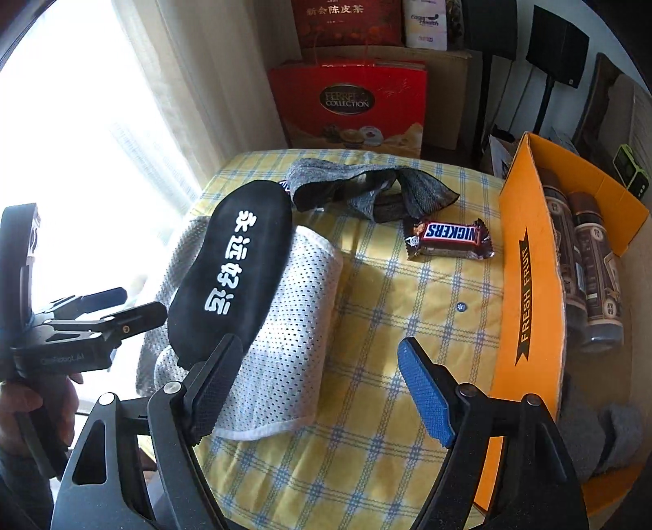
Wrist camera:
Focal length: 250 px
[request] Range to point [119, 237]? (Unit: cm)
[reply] 34.6 centimetres from the camera.
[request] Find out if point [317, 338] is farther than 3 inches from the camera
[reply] Yes
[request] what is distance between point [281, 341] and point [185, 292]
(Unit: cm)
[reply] My estimate is 10.2 centimetres.
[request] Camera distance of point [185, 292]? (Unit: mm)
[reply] I'd estimate 195 millimetres.
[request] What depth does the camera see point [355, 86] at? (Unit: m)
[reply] Looks like 0.387 metres.
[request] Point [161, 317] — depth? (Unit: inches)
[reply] Roughly 5.9 inches.
